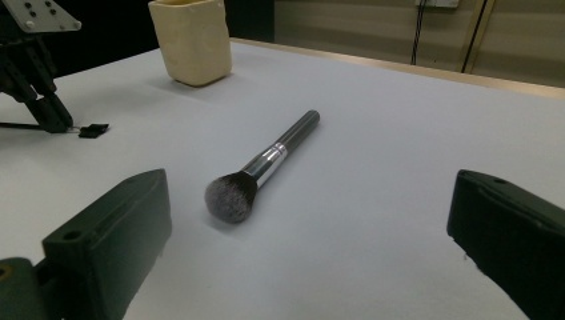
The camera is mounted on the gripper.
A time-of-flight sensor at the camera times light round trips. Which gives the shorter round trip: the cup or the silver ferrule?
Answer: the silver ferrule
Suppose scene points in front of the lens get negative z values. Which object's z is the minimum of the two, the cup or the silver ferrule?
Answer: the cup
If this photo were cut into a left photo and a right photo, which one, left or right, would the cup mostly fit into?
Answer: left
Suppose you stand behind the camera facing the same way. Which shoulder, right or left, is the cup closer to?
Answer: left
